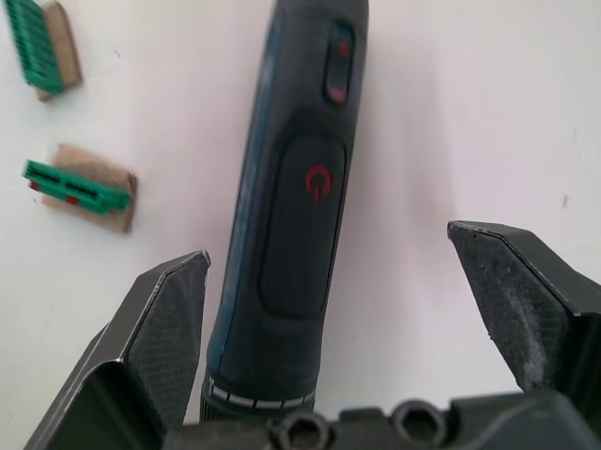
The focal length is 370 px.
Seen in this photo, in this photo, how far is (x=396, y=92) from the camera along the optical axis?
146mm

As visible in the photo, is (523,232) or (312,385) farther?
(312,385)

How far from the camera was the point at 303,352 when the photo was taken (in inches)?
4.33

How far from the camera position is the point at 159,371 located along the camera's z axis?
70 mm

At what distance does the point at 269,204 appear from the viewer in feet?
0.352

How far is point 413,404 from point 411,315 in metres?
0.076

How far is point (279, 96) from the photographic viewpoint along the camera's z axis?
0.107 m

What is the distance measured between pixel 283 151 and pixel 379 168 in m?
0.052

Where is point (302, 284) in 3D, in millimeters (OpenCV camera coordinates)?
(1, 18, 110)

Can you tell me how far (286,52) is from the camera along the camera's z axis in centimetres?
10.7

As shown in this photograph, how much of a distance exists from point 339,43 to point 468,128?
6.4cm

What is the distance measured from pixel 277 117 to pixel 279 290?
5.0 centimetres

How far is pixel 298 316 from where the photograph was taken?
0.355 ft

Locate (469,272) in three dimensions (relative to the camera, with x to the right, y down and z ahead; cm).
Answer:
(4.5, 1.3, 9.8)

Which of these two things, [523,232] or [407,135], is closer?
[523,232]

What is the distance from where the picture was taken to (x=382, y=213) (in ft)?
0.467

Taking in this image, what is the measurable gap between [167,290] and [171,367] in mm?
16

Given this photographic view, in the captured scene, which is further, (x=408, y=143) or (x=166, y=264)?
(x=408, y=143)

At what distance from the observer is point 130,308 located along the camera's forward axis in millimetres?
71

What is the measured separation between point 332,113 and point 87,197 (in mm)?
103

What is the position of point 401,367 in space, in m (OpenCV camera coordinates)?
(0.036, 0.052, 0.132)
